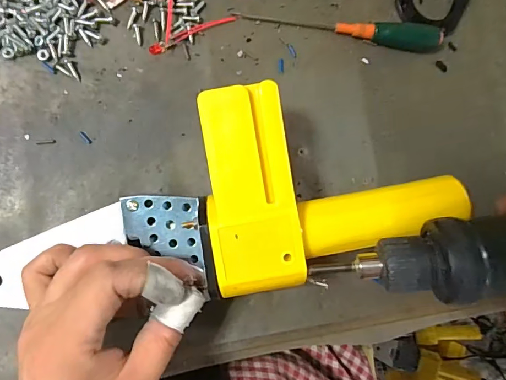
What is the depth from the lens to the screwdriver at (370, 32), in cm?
27.5
